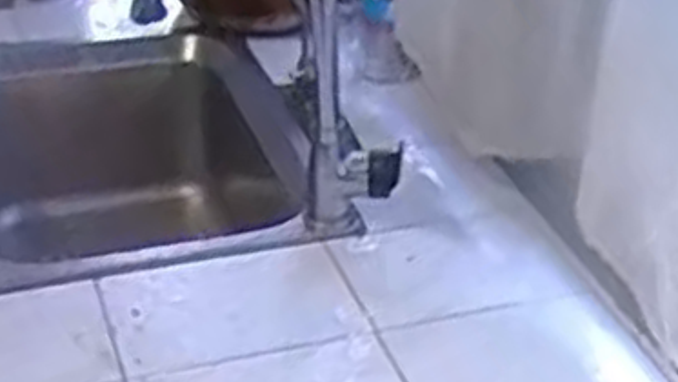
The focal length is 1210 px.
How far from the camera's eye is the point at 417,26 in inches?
52.83

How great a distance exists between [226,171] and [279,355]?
52.1cm

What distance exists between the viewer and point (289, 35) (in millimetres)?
1478

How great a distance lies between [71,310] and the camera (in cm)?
107.0

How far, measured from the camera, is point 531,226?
1204mm

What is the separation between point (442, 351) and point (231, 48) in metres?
0.597

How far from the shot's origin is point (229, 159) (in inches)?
59.40

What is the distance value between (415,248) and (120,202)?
0.487 meters

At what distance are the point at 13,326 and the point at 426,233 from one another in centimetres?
39.2

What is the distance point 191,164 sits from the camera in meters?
1.512

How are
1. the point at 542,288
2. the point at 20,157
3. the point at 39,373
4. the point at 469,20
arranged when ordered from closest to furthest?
the point at 39,373 → the point at 542,288 → the point at 469,20 → the point at 20,157

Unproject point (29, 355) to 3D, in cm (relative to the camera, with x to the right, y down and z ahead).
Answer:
(-25.6, 13.7, 101.5)

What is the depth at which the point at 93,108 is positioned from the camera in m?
1.454

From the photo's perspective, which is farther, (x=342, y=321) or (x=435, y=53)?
(x=435, y=53)

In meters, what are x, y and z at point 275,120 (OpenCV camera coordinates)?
(-0.077, -0.084, 1.472)

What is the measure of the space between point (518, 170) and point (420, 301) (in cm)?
19.9

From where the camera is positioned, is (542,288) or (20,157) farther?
(20,157)

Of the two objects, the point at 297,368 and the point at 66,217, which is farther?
the point at 66,217

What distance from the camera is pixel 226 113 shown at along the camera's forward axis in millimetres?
1485

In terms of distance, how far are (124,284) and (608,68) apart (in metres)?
0.470

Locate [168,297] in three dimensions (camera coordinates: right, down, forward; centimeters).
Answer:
(-15.3, 9.5, 109.2)

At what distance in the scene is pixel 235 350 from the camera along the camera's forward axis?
3.380 feet

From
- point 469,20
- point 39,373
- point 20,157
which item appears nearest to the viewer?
point 39,373
